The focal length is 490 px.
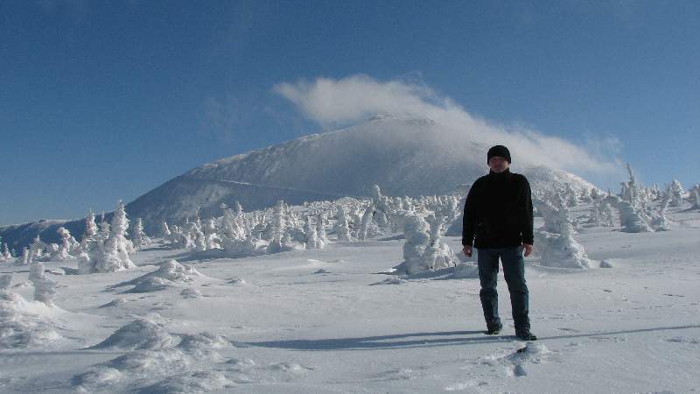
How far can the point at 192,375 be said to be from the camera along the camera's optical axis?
267cm

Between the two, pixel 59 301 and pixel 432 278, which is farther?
pixel 432 278

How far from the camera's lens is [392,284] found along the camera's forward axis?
1021 cm

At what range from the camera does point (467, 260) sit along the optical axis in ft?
51.3

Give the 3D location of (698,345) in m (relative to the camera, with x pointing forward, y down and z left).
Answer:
(3.26, 0.99, -2.33)

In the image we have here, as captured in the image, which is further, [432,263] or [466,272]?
[432,263]

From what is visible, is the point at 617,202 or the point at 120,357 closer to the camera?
the point at 120,357

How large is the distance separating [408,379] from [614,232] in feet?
122

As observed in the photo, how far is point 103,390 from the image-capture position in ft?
8.29

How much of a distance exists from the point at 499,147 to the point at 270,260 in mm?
32819

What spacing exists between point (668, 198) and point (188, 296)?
68.6m

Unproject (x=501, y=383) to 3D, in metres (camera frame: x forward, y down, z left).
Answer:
(2.60, 0.99, -0.81)

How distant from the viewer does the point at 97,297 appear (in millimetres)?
10430

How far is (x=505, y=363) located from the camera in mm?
2973

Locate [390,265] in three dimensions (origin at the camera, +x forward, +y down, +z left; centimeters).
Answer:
(2358, 331, -196)

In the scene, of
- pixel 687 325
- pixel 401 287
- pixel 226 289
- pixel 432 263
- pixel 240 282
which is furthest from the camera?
pixel 432 263

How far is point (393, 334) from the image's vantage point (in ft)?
14.1

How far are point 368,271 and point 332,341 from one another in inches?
600

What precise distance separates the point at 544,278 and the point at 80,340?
8.62 metres

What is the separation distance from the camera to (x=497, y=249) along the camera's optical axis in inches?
171

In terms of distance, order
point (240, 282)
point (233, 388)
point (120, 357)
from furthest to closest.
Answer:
point (240, 282) → point (120, 357) → point (233, 388)

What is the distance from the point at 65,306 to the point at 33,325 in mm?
4985

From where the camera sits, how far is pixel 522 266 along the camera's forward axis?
433cm
